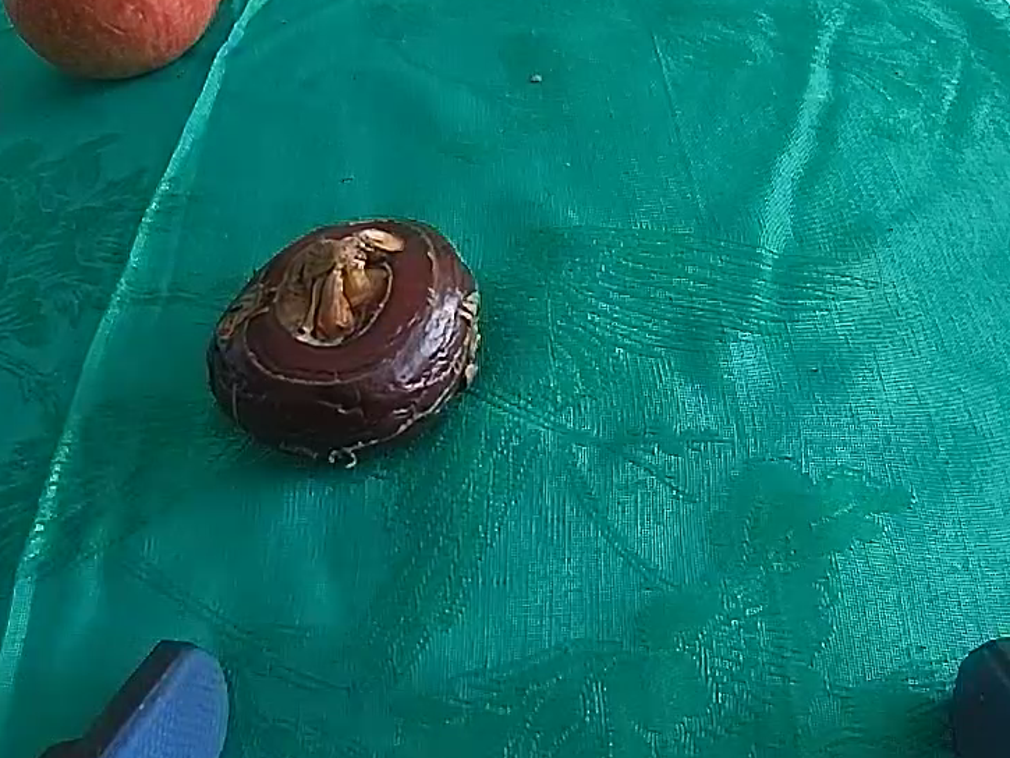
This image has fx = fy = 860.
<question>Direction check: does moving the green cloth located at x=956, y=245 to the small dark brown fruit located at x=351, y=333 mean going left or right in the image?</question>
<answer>Left</answer>
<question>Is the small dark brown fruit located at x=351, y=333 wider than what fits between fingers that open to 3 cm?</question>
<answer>Yes</answer>
